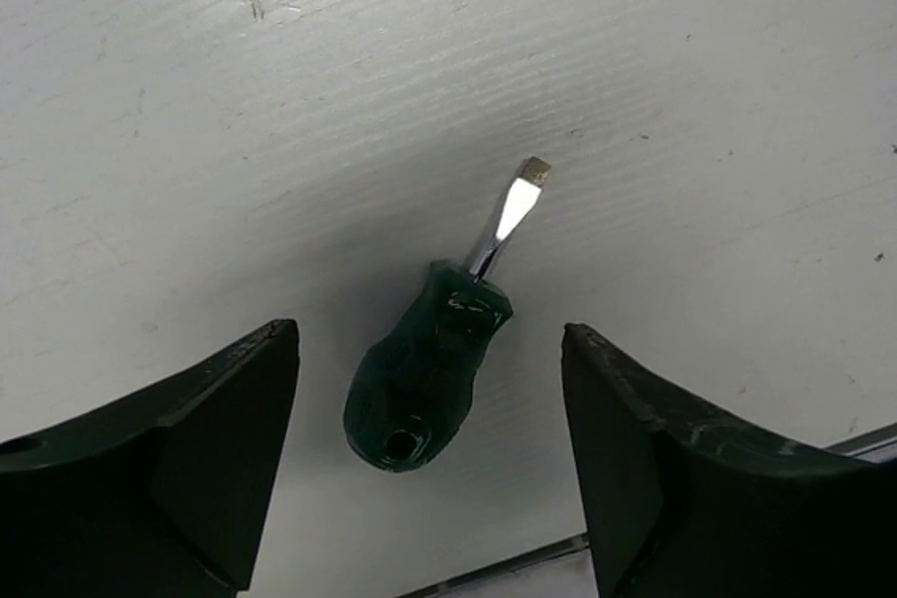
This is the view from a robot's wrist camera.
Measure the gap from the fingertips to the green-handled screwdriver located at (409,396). 2.7cm
